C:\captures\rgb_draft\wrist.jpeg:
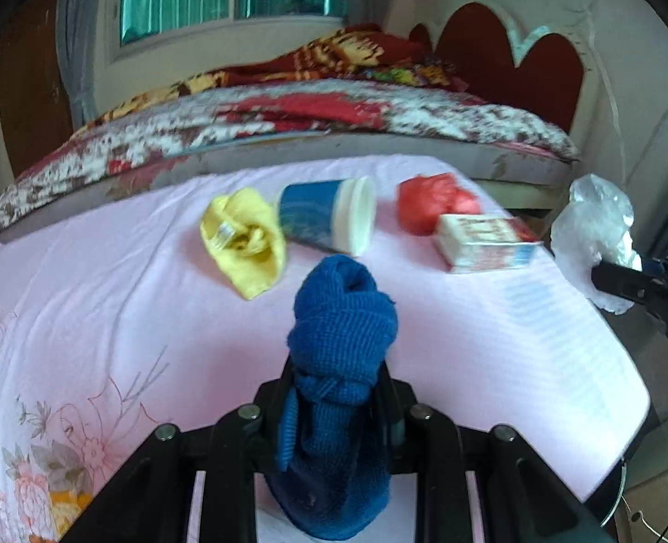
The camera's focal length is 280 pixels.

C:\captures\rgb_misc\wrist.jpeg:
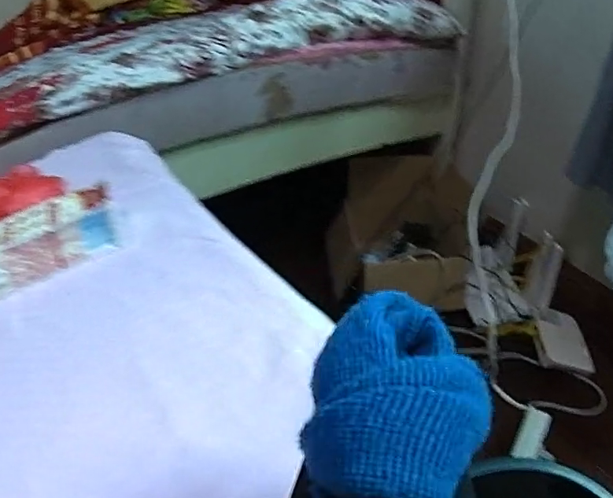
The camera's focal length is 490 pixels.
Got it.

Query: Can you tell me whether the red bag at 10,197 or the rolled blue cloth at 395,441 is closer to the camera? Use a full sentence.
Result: Looking at the red bag at 10,197 and the rolled blue cloth at 395,441, the camera sits closer to the rolled blue cloth.
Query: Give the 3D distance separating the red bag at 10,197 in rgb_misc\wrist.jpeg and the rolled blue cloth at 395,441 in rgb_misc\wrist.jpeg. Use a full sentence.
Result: The straight-line distance between the red bag at 10,197 in rgb_misc\wrist.jpeg and the rolled blue cloth at 395,441 in rgb_misc\wrist.jpeg is 369 mm.
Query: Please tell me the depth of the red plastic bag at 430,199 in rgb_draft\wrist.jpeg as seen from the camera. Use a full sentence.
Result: The red plastic bag at 430,199 in rgb_draft\wrist.jpeg appears at a camera distance of 270 mm.
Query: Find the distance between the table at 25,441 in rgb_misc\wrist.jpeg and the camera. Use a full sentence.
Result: Along the camera's viewing axis, the table at 25,441 in rgb_misc\wrist.jpeg is 194 mm out.
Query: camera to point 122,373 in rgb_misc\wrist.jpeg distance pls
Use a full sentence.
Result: The distance between the lens and point 122,373 in rgb_misc\wrist.jpeg is 227 mm.
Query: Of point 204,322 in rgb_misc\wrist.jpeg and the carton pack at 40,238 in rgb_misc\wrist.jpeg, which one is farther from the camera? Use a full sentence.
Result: Looking at the carton pack at 40,238 in rgb_misc\wrist.jpeg and point 204,322 in rgb_misc\wrist.jpeg, the one further back is the carton pack at 40,238 in rgb_misc\wrist.jpeg.
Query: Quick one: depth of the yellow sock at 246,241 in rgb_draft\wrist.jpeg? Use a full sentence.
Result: The camera sees the yellow sock at 246,241 in rgb_draft\wrist.jpeg at a depth of 245 mm.
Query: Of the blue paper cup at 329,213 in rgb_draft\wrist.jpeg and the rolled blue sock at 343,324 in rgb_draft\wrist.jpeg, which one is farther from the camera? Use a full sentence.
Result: Of the rolled blue sock at 343,324 in rgb_draft\wrist.jpeg and the blue paper cup at 329,213 in rgb_draft\wrist.jpeg, the one farther from the camera is the blue paper cup.
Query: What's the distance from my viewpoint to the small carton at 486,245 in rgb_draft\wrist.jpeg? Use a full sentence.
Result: The estimated depth of the small carton at 486,245 in rgb_draft\wrist.jpeg from the camera is 238 mm.
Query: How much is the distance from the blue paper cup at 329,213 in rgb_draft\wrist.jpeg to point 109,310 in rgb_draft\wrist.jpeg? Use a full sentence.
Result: Measured point to point, the blue paper cup at 329,213 in rgb_draft\wrist.jpeg and point 109,310 in rgb_draft\wrist.jpeg are 231 mm apart.
